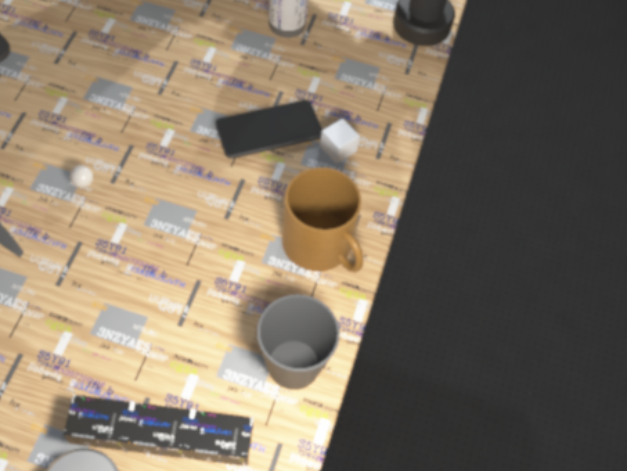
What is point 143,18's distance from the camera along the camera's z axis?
122.6 cm

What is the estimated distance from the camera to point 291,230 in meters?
0.977

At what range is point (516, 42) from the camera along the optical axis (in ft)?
7.388

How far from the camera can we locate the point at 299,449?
2.998 ft

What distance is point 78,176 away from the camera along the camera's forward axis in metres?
1.043

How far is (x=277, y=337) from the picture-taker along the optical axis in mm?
954

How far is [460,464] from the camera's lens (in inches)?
64.92

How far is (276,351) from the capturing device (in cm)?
96.7
